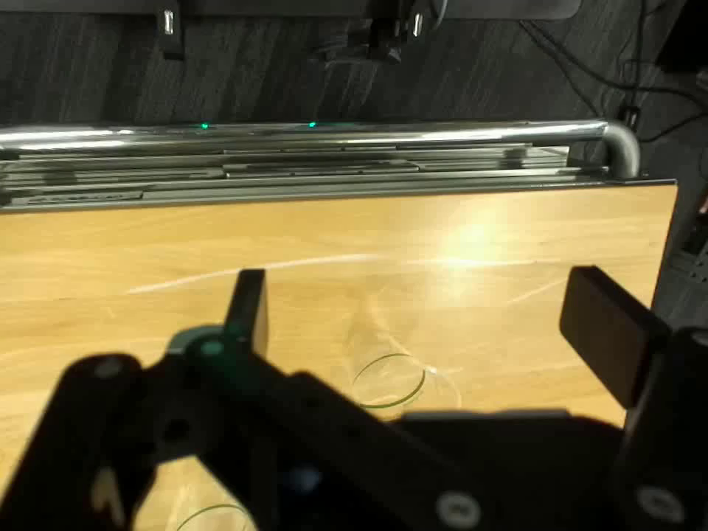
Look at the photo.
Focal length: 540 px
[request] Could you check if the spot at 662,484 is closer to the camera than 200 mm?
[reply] Yes
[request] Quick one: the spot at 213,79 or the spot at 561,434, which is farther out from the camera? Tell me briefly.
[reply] The spot at 213,79, I'd say.
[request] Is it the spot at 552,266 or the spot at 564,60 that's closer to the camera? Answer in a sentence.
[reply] The spot at 552,266 is nearer.
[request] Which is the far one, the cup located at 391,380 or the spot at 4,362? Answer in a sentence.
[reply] The cup located at 391,380 is the more distant one.
